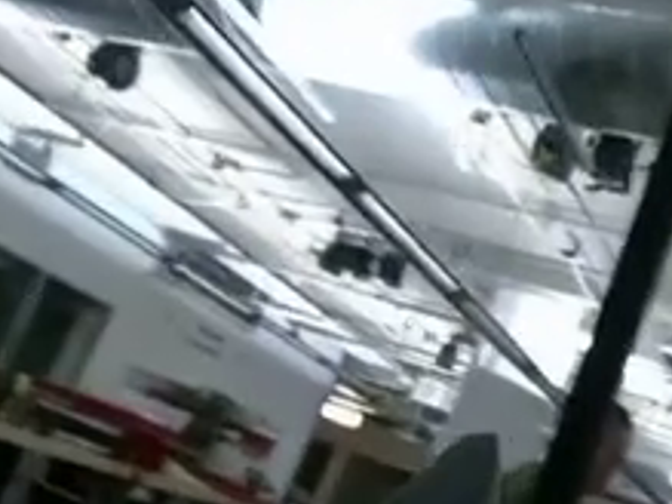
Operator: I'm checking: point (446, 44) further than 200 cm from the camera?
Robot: yes
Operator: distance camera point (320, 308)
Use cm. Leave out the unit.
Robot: 557.2
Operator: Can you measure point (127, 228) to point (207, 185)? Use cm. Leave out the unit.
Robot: 50.1
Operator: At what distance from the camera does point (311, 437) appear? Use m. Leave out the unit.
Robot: 5.626
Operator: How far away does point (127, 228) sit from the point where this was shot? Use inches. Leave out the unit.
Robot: 221.1
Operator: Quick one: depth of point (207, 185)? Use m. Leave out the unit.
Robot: 5.483
